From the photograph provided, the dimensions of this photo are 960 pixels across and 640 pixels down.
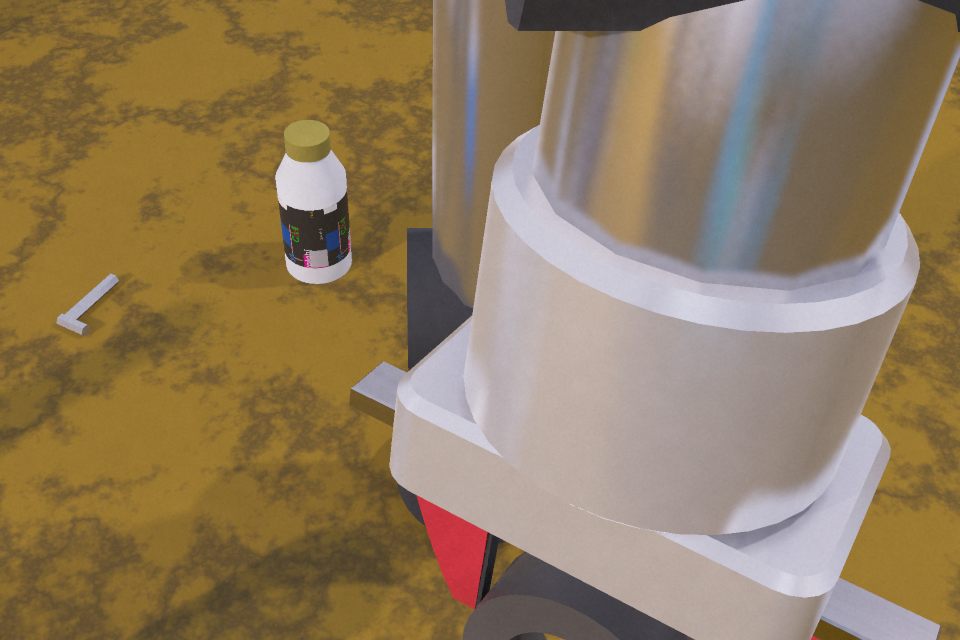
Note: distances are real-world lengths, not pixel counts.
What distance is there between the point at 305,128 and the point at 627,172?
1.968ft

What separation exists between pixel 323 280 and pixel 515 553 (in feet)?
0.852

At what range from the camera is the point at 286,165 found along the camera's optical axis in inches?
29.11

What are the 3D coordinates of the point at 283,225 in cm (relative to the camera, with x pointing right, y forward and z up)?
(-13.6, 77.2, 6.6)

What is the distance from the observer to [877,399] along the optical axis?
734mm

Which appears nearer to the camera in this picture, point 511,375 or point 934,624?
point 511,375

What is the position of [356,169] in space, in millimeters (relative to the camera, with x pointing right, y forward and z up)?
(-99, 891, 121)

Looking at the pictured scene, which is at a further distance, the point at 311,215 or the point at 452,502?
the point at 311,215

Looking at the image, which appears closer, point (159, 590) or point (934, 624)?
point (934, 624)

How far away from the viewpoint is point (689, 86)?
0.150 m

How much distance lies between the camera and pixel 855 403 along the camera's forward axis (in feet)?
0.602

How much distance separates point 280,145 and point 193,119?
8.4cm

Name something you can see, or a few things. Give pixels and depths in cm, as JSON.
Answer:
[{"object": "bottle", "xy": [313, 205], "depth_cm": 74.5}]

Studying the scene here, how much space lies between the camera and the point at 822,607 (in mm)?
189

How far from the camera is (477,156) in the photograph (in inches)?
18.35

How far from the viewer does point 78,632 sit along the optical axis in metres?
0.597

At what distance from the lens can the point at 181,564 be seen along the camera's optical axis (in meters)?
0.629

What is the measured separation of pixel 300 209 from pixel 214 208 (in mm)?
133
